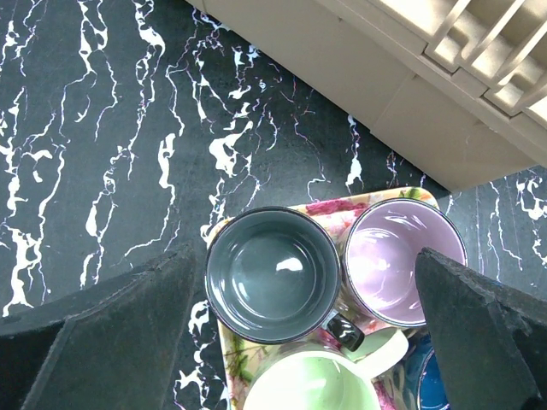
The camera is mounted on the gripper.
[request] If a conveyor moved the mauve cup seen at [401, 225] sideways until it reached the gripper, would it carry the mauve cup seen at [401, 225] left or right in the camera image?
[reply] left
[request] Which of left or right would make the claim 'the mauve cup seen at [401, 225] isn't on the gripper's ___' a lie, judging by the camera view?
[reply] right
